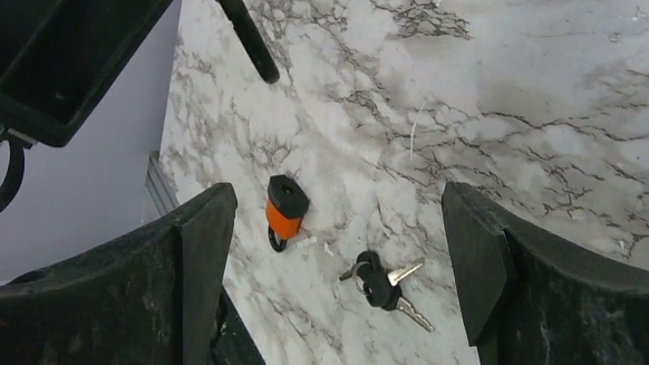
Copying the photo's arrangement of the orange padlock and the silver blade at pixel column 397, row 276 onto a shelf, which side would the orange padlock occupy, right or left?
left
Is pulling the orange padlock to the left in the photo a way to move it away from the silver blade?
yes
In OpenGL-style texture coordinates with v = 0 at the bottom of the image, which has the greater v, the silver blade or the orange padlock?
the orange padlock
